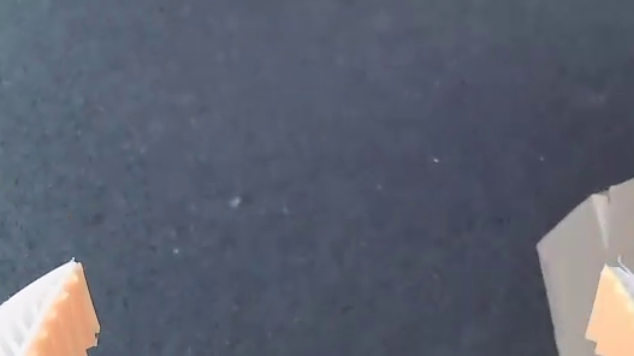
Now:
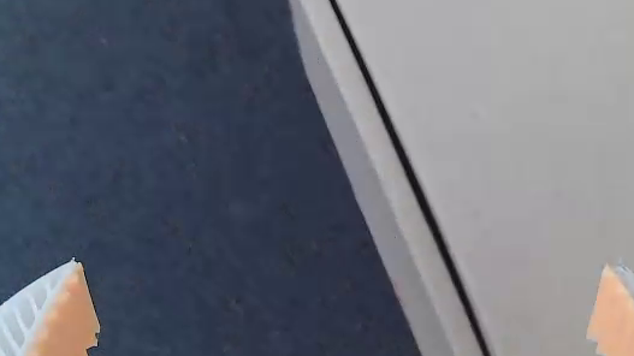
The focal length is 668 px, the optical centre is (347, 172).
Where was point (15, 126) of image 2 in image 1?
[282, 236]
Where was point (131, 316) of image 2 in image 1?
out of view
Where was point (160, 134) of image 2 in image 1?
[417, 269]
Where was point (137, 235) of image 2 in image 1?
[384, 346]
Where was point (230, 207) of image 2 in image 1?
[464, 335]
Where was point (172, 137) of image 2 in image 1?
[426, 274]
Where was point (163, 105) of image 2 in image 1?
[422, 247]
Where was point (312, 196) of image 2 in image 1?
[526, 335]
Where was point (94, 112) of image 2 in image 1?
[361, 241]
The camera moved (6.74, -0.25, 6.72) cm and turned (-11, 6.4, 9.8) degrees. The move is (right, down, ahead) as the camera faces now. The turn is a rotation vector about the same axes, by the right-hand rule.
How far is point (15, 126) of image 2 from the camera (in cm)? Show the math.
Same point in image 1: (282, 236)
Lens distortion: too large to triangulate
Depth by eye ~ 22.9 cm
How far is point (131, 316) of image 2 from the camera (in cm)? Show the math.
Same point in image 1: out of view, so can't triangulate
Depth by eye ~ 22.4 cm
